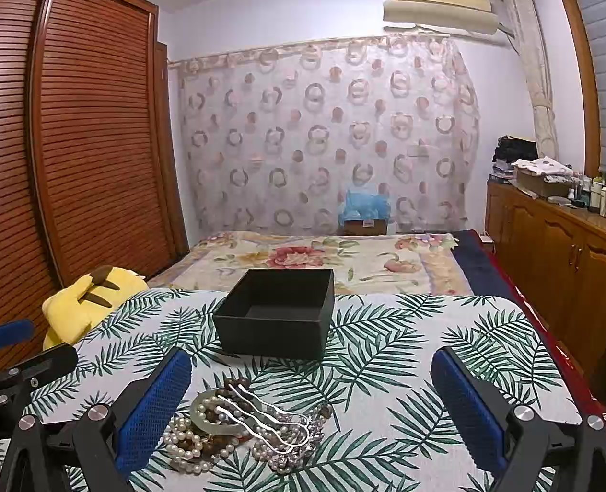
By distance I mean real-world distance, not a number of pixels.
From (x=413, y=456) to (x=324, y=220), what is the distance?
7.000 feet

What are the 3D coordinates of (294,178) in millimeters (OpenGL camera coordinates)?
(-69, 515, -2212)

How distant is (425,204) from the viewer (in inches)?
81.86

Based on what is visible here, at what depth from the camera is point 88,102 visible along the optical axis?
81.6cm

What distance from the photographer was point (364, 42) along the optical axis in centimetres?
178.1

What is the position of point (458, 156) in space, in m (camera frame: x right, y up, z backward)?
(1.142, 0.682, -1.907)

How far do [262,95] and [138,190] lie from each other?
1299 millimetres

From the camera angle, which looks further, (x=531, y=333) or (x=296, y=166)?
(x=296, y=166)

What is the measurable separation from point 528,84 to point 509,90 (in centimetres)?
21.9

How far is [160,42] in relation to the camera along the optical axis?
6.296ft

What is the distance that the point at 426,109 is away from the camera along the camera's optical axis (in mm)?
1860

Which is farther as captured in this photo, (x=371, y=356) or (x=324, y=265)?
(x=324, y=265)

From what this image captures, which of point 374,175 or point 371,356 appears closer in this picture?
point 371,356

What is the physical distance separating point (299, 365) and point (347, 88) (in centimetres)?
209.5

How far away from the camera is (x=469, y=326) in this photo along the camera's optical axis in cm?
33.7

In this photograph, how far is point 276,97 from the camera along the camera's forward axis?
2.02 meters

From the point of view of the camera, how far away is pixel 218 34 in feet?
6.27

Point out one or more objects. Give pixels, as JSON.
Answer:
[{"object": "open black square box", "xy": [277, 316]}]
